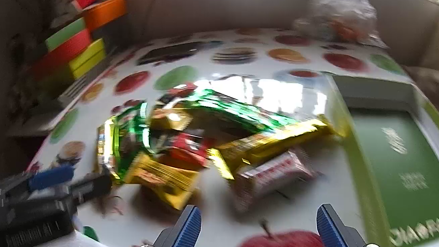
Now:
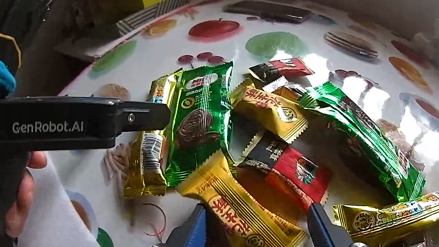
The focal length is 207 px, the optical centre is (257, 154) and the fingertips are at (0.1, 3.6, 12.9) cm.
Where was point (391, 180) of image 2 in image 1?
[252, 126]
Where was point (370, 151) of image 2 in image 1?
[233, 115]
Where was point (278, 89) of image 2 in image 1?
[174, 105]
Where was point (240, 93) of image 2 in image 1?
[151, 116]
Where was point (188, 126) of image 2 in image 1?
[125, 145]
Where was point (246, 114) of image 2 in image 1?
[157, 126]
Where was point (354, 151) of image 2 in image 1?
[225, 120]
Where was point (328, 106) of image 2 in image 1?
[202, 101]
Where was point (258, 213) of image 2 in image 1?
[167, 170]
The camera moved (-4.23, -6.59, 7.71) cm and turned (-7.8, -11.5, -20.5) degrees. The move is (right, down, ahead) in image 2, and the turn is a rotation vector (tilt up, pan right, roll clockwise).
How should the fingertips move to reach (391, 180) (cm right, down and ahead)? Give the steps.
In image 1: (252, 126)
Lens distortion: too large to triangulate
Depth ≈ 12.1 cm
Right of the camera ≈ 9.4 cm
Down from the camera ≈ 1.8 cm
From the fingertips = (right, down, depth) − fingertips = (9.4, 1.8, 12.1) − (0.1, 3.6, 12.9) = (9.3, -1.8, -0.8) cm
Between the fingers? no
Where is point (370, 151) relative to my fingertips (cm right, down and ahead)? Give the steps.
In image 1: (233, 115)
Lens distortion: too large to triangulate
Depth ≈ 12.8 cm
Right of the camera ≈ 7.9 cm
Down from the camera ≈ -0.2 cm
From the fingertips = (right, down, depth) − fingertips = (7.9, -0.2, 12.8) − (0.1, 3.6, 12.9) = (7.8, -3.8, -0.1) cm
Between the fingers? no
